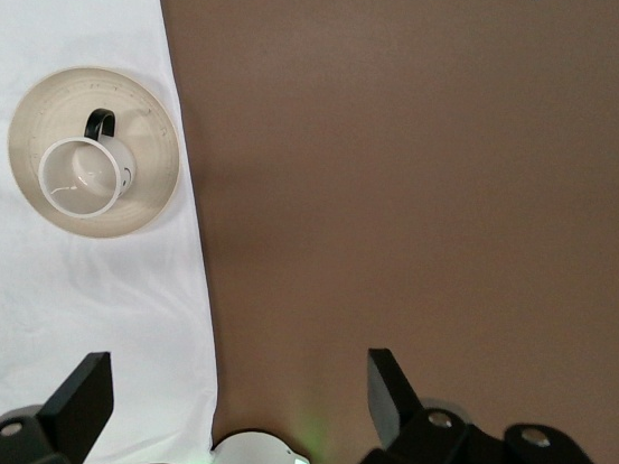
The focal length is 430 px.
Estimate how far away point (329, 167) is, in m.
0.603
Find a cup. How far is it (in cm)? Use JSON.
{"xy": [85, 173], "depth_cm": 59.0}
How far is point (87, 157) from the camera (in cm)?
58.6
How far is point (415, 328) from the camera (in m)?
0.661
